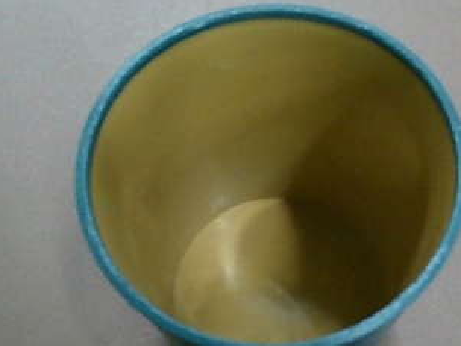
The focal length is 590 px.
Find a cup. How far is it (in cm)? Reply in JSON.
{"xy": [273, 181], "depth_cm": 20.9}
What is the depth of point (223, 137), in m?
0.176
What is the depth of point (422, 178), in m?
0.146
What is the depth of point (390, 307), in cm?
10.9
